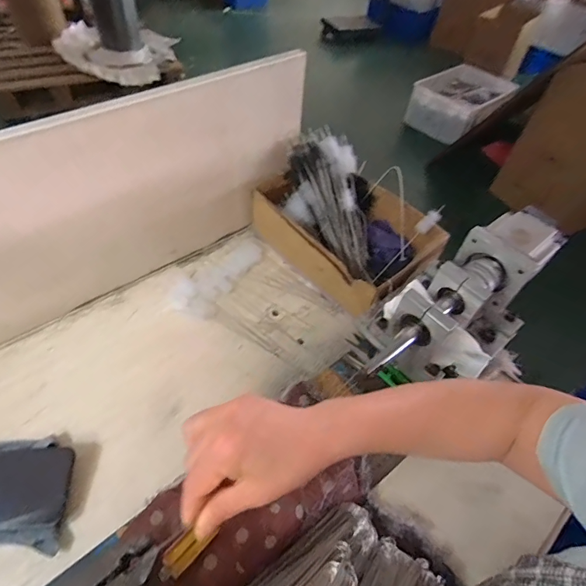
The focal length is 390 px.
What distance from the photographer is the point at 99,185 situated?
520mm

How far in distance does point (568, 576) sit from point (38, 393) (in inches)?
21.71

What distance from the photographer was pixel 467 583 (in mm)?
417

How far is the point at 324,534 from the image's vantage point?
40.4cm

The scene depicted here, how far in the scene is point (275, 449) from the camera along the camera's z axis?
0.28m

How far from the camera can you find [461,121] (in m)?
2.43

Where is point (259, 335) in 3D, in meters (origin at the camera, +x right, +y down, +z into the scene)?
(-0.051, 0.062, 0.589)

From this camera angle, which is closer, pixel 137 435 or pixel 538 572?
pixel 538 572

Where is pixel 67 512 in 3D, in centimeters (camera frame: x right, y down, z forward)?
(-24.4, 23.6, 42.7)

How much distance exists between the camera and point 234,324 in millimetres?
593

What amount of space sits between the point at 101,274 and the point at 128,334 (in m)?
0.11

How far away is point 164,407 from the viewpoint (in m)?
0.51

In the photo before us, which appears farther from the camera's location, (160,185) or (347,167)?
(347,167)

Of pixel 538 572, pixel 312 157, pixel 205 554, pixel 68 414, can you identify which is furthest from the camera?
pixel 312 157

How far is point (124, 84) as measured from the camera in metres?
2.44

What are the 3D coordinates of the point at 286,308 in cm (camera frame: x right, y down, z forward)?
(-1.1, 2.3, 62.5)

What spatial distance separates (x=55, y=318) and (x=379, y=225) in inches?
21.09

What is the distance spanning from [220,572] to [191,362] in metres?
0.25

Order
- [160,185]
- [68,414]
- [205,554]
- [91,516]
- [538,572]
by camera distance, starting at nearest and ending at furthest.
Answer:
[538,572] → [205,554] → [91,516] → [68,414] → [160,185]

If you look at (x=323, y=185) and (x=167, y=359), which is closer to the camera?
(x=167, y=359)

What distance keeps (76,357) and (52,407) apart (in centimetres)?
6.8

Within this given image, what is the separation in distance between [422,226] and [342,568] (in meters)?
0.47

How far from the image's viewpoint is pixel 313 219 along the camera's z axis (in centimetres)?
66.4
